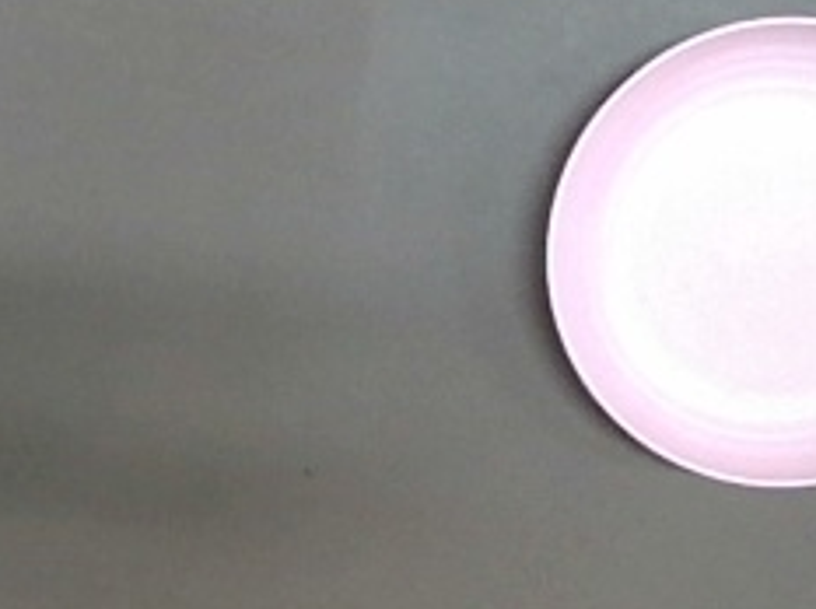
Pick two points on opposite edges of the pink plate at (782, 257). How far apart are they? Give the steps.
Physical size ~ 19.9 cm
Edge pixels: (786, 19), (786, 488)
Size in the image = 488 - 19 = 469 px
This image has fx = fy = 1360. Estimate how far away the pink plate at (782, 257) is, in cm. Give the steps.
Depth = focal length * physical size / size in the image = 1360 * 19.9 / 469 = 57.7 cm
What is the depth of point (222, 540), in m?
0.622
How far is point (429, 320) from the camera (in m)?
0.604
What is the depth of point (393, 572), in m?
0.616
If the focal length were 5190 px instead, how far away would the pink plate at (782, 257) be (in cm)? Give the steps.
Depth = focal length * physical size / size in the image = 5190 * 19.9 / 469 = 220.2 cm
